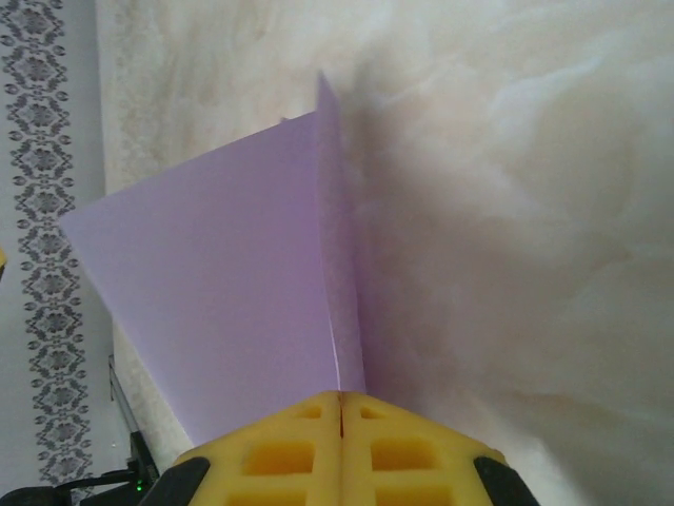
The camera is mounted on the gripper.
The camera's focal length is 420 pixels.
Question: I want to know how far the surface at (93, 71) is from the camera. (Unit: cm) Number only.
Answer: 58.0

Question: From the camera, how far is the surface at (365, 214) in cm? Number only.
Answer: 12.9

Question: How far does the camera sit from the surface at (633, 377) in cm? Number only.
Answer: 7.3

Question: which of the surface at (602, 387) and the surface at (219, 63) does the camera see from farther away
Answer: surface at (219, 63)

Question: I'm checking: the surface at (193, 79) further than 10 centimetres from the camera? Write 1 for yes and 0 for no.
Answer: 1

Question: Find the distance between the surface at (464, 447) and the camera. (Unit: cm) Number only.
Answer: 6.7

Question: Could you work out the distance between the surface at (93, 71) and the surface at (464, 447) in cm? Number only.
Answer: 69.6

